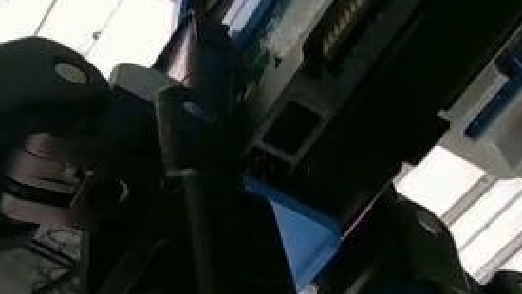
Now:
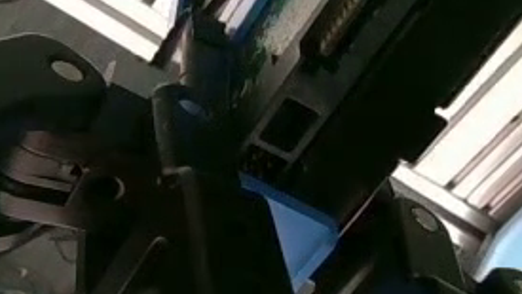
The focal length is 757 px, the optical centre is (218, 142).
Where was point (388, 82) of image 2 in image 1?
moved
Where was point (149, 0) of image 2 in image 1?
hidden
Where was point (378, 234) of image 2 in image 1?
on the gripper
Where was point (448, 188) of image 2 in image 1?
out of view
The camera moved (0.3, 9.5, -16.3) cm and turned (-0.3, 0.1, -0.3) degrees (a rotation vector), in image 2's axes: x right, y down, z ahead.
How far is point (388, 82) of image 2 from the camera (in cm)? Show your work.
In image 1: it moved, so can't triangulate
Depth by eye ≈ 11.7 cm
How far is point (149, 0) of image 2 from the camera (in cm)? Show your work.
In image 1: hidden, so can't triangulate
Depth by eye ≈ 53.0 cm
